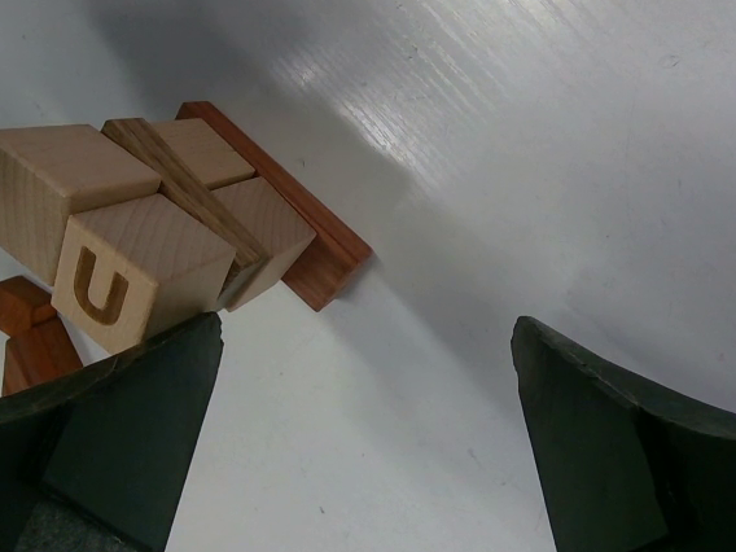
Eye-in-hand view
How far away from the viewer does the tower seen at (140,232) sit?
Answer:
~0.128 m
how far past point (18,539) is point (198,82), depth-wise
Answer:
~0.126 m
Would you say point (645,275) or point (587,373) is farther from the camera?
Answer:
Point (645,275)
Which one is closer up, point (318,526) or point (433,188)?
Answer:
Point (433,188)
Next, the distance between point (433,188) and the tower seen at (140,232).
Answer:
~0.095 m
